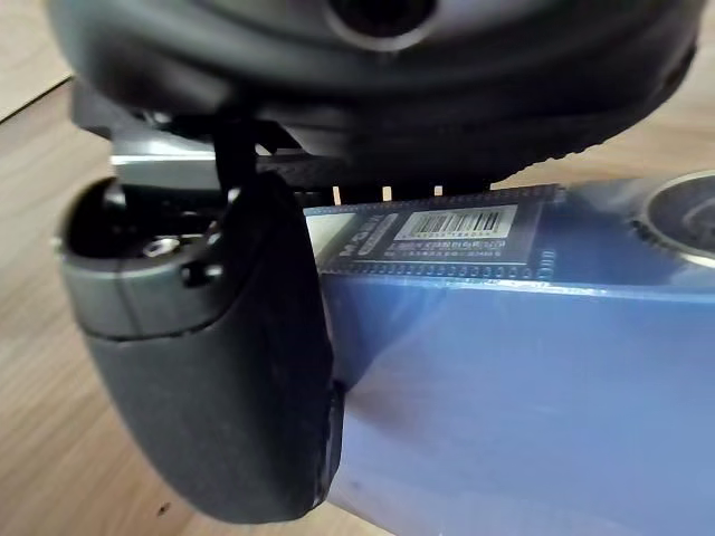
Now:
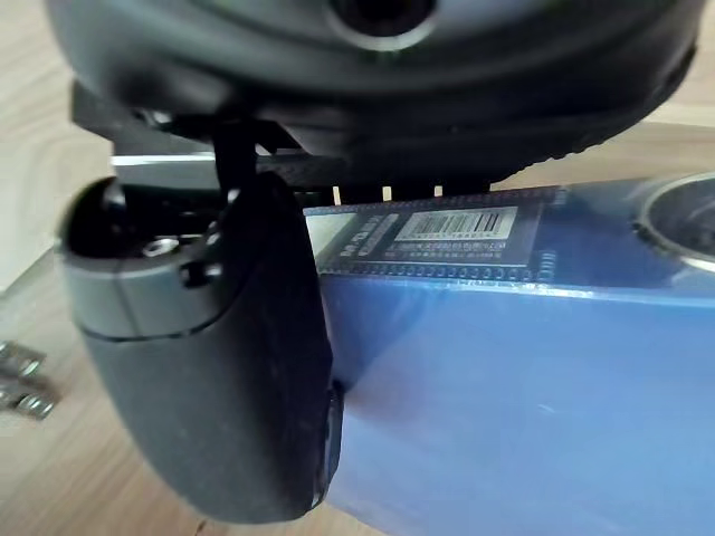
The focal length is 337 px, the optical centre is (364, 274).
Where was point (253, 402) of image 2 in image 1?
on the gripper
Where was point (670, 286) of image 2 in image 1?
moved
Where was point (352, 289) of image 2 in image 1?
moved
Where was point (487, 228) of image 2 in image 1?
moved
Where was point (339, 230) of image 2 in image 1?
moved
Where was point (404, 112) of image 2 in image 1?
on the gripper
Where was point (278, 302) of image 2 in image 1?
on the gripper
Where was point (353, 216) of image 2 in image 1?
moved
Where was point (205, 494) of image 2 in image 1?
on the gripper
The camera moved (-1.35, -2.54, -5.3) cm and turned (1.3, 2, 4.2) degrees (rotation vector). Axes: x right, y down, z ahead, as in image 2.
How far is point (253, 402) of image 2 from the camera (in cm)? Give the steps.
Match in image 1: it moves with the camera, so can't triangulate
Depth by eye ~ 6.1 cm
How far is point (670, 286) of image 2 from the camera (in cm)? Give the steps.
Match in image 1: it moved, so can't triangulate
Depth by eye ~ 5.7 cm
